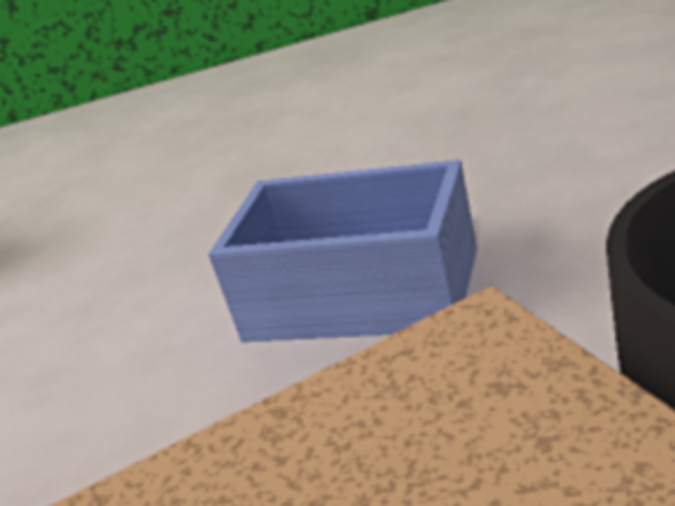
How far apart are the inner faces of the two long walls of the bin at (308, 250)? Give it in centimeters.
Roughly 5 cm.
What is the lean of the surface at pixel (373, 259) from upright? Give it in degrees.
Roughly 0°.
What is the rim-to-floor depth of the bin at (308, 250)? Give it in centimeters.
Roughly 4 cm.
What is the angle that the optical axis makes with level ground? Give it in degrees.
Roughly 28°.
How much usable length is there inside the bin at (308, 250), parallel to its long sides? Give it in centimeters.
Roughly 8 cm.
